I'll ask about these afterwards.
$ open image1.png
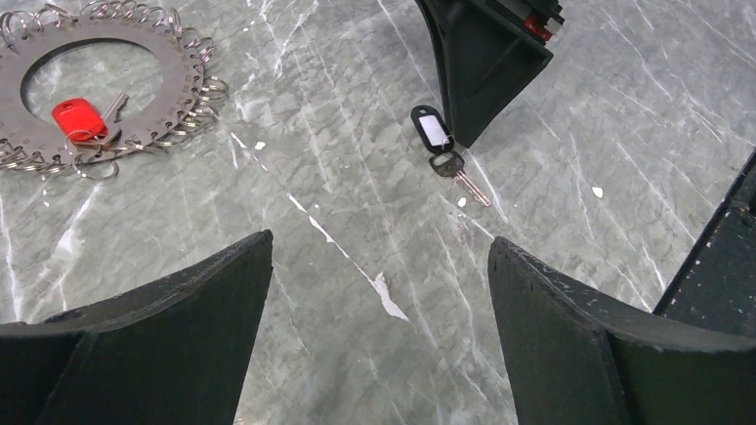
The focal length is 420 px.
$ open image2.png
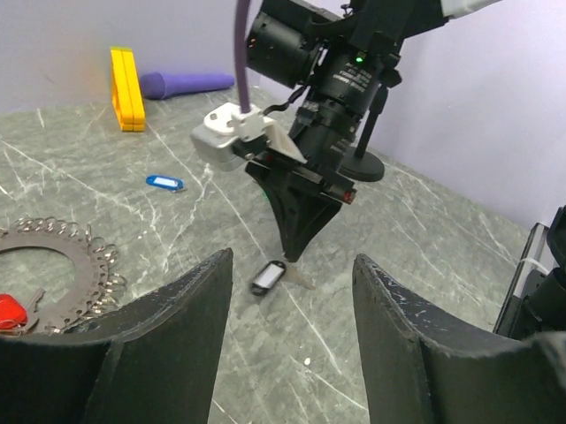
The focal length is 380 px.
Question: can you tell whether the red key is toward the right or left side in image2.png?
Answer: Left

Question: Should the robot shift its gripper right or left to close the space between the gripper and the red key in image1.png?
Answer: Left

